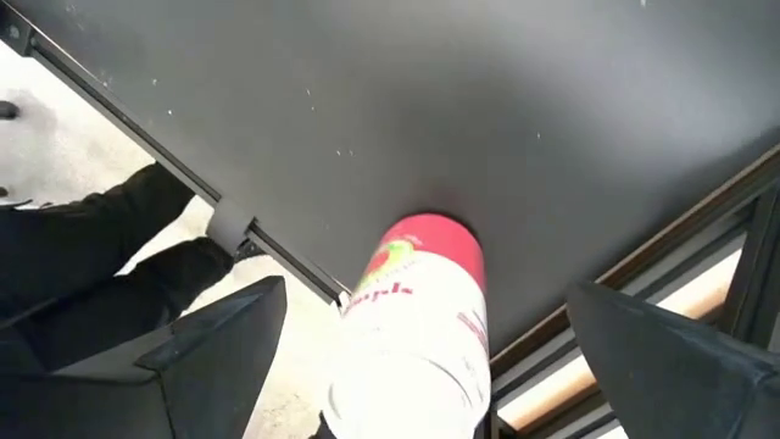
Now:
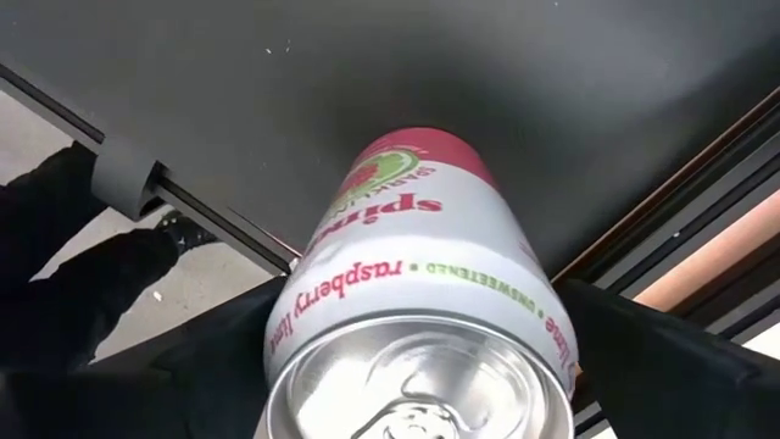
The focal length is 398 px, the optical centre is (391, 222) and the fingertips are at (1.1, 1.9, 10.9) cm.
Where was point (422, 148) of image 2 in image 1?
[420, 239]
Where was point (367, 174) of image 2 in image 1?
[382, 260]
